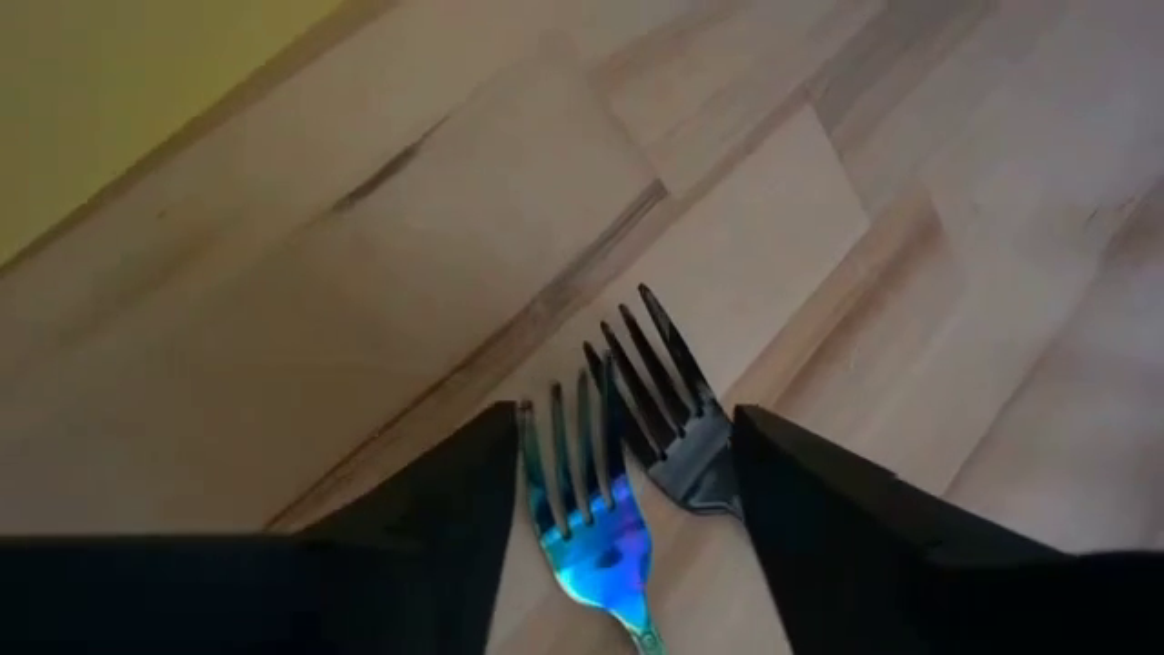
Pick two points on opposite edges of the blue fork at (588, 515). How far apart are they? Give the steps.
Actual size ≈ 2.4 cm
Opposite edges: (536, 527), (635, 505)
Apparent size = √((635 - 536)² + (527 - 505)²) = 101 px
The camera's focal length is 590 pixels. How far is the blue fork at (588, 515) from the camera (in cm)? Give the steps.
Distance = focal length · actual size / apparent size = 590 · 2.4 / 101 = 14.0 cm
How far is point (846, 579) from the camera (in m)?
0.07
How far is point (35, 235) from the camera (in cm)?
9.0
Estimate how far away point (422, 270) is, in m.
0.12
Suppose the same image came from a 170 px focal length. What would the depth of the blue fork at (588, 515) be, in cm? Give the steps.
Distance = focal length · actual size / apparent size = 170 · 2.4 / 101 = 4.0 cm
